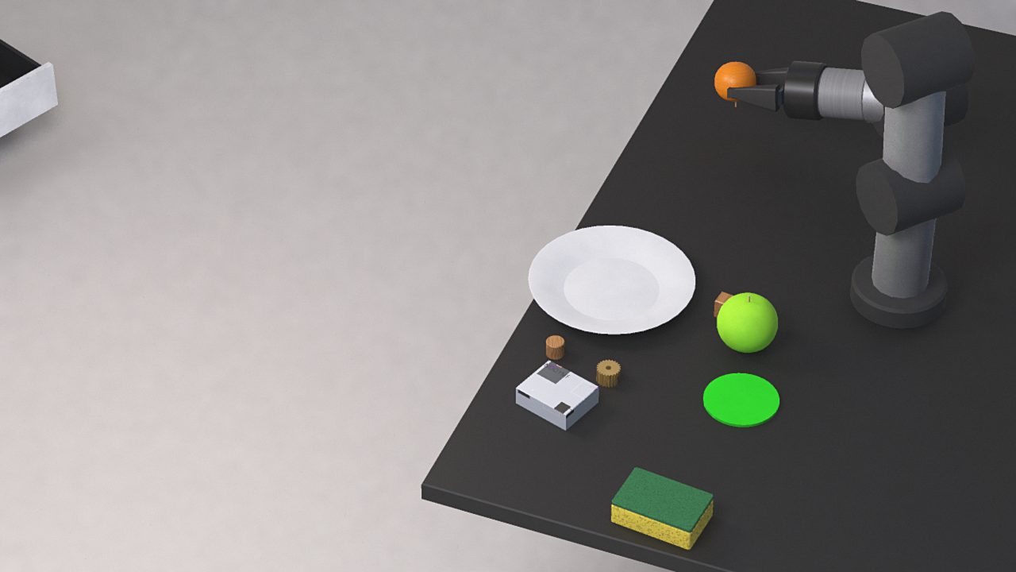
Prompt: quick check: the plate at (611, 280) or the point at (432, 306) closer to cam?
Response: the plate at (611, 280)

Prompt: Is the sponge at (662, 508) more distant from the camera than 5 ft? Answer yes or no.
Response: yes

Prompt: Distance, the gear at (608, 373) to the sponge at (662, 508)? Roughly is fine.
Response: around 1 ft

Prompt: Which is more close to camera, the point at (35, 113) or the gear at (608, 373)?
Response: the gear at (608, 373)

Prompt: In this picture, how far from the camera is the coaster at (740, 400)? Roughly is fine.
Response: around 12 ft

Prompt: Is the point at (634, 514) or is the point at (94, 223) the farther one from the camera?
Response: the point at (94, 223)

